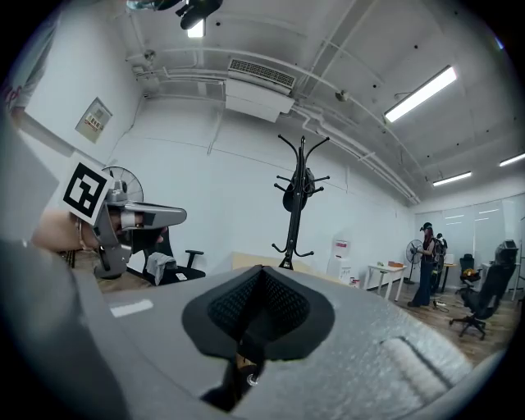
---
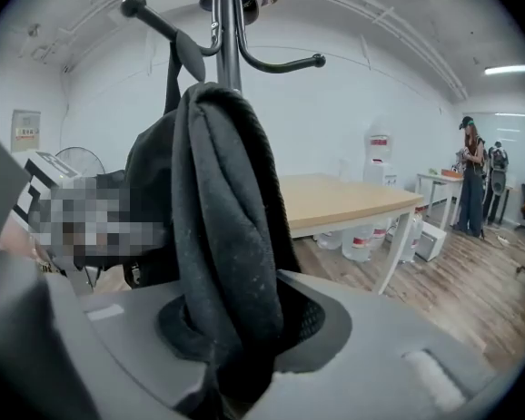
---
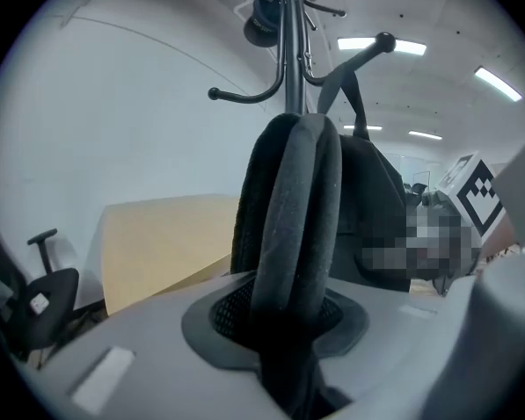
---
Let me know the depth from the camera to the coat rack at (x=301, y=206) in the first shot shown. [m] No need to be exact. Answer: 0.6
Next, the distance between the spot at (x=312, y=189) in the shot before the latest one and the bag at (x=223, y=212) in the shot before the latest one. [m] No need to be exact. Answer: 0.7
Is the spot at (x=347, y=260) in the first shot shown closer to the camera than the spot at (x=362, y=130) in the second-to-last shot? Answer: no
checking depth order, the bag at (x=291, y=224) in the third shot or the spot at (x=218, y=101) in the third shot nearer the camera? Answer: bag at (x=291, y=224) in the third shot
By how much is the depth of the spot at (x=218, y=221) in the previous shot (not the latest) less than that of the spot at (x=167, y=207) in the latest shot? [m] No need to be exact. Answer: 0.6
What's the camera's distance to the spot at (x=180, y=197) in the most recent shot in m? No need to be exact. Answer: 1.0
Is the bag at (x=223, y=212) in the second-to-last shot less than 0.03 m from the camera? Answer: no
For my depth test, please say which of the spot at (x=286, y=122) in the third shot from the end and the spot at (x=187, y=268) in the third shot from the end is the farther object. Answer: spot at (x=286, y=122) in the third shot from the end
